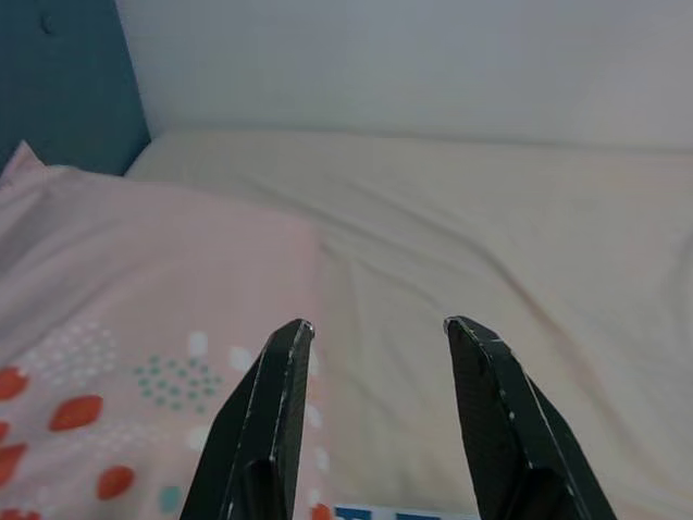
Camera distance of the spot at pixel (238,305)? Roughly is fine. Tell me briefly.
=> About 410 mm from the camera.
Estimate depth: the spot at pixel (159,164). Roughly is fine. Tell me briefly.
=> About 806 mm.
Could you work out the distance between the spot at pixel (539,396) and the spot at pixel (505,155)? Roughly is fine. Tell me briefly.
=> Just about 905 mm.
Please determine whether the spot at pixel (505,155) is closer to the camera than the spot at pixel (89,478). Reply YES or NO.
=> NO
